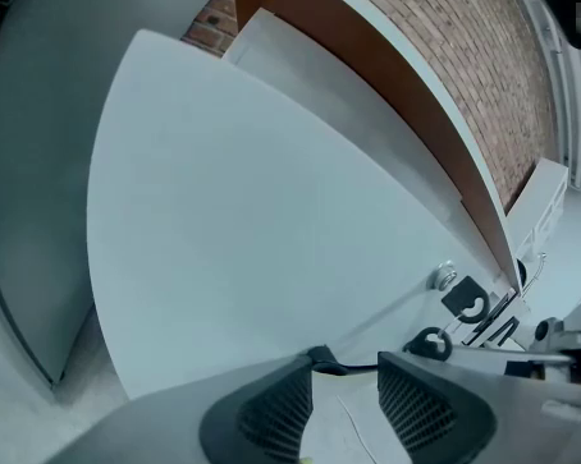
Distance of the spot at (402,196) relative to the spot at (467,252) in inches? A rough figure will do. 10 inches
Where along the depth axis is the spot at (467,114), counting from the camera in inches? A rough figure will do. 25 inches
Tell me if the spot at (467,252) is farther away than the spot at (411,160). yes
